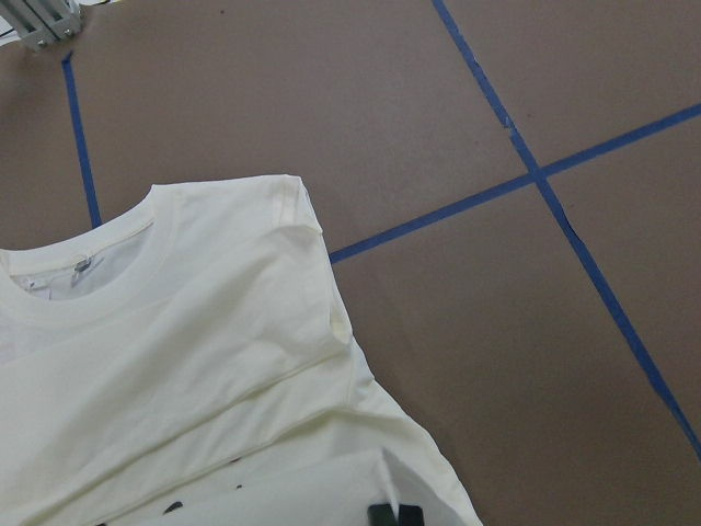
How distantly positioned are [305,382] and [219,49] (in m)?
0.369

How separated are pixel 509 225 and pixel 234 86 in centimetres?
31.2

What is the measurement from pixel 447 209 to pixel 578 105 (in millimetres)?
156

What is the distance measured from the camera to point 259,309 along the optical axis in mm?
435

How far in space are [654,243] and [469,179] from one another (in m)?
0.157

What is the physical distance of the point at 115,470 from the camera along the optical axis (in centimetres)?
40.7

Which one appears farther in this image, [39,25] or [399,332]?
[39,25]

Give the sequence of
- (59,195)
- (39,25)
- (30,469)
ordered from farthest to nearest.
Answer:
(39,25) > (59,195) > (30,469)

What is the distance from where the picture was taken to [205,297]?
1.464ft

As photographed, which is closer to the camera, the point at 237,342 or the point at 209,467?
the point at 209,467

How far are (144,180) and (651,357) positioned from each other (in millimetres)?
473

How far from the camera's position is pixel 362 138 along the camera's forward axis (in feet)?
1.581

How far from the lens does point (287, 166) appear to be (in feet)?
1.589

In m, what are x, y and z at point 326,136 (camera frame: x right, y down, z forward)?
(-0.024, -0.121, 0.489)

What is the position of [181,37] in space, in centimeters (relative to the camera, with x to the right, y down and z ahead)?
(-18.9, -24.7, 56.0)

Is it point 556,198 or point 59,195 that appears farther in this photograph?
point 59,195

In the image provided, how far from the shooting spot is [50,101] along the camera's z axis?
1.826 ft

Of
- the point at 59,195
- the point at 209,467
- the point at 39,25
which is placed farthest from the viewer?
the point at 39,25

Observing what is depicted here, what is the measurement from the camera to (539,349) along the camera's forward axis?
0.393 meters

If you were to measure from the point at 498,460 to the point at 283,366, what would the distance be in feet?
0.590

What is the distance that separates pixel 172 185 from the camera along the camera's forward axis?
1.608 ft

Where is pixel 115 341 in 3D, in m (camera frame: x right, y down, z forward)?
(-0.207, 0.070, 0.444)

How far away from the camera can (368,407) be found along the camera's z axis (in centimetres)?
39.6
